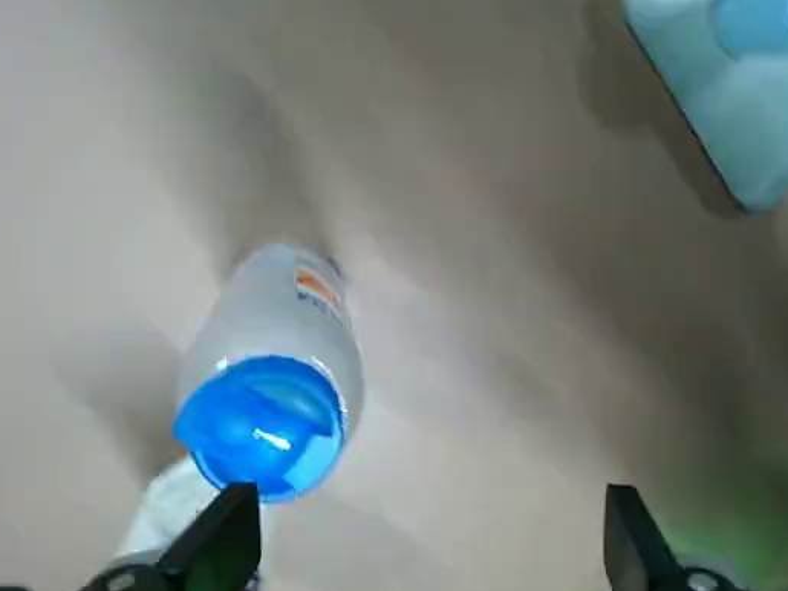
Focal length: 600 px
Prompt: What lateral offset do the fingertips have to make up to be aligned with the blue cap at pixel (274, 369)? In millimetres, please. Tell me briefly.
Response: About 72 mm left, I think.

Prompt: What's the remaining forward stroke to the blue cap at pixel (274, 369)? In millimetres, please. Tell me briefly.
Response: That'd be 87 mm.

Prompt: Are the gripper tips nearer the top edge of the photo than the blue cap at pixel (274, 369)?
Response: No.

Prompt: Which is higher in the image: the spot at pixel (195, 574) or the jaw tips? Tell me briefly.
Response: The jaw tips are higher in the image.

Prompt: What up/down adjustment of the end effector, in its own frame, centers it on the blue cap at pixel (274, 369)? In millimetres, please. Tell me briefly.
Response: Roughly 12 mm up.

